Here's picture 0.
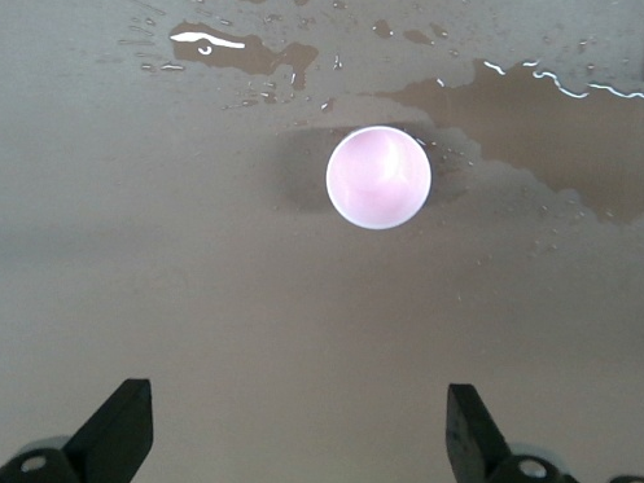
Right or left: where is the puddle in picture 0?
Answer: Right.
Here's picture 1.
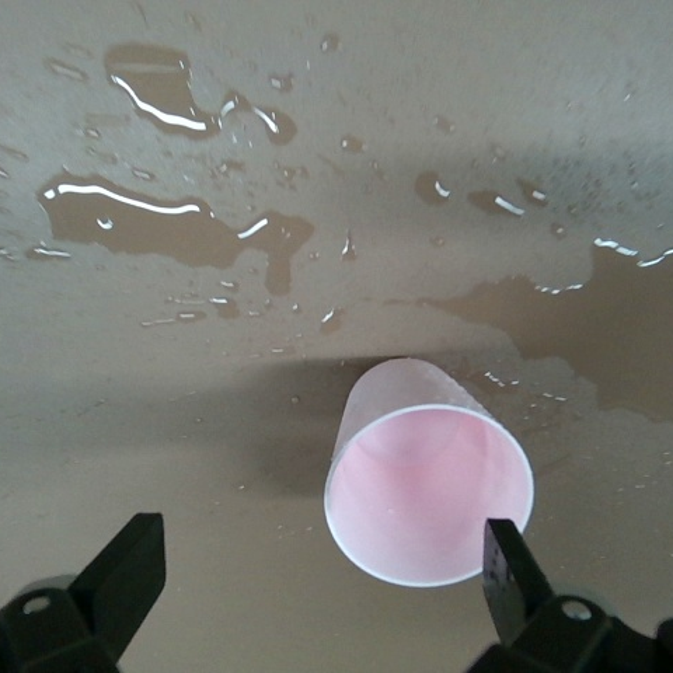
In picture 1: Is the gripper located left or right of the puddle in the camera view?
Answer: Right.
